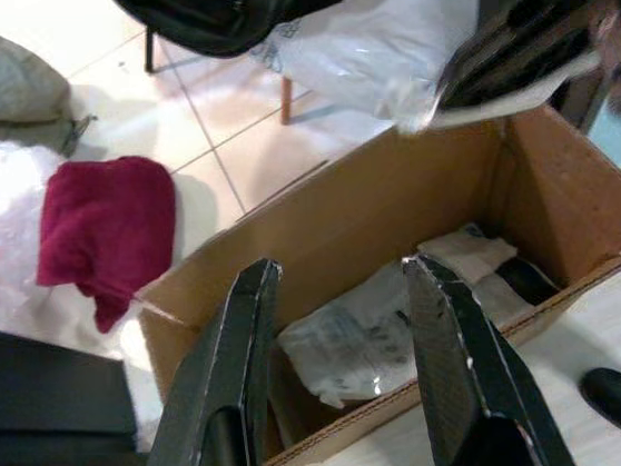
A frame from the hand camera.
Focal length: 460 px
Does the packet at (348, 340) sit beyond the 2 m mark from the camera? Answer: no
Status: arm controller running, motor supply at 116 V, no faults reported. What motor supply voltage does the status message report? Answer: 116 V
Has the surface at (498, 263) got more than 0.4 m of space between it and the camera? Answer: yes
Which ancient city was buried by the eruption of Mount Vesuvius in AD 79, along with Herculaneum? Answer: Pompeii was buried along with Herculaneum.
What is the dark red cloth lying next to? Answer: The dark red cloth is lying next to the cardboard box.
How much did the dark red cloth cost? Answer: The photo can't show that.
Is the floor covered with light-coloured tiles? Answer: Yes, the floor is covered with light-coloured tiles.
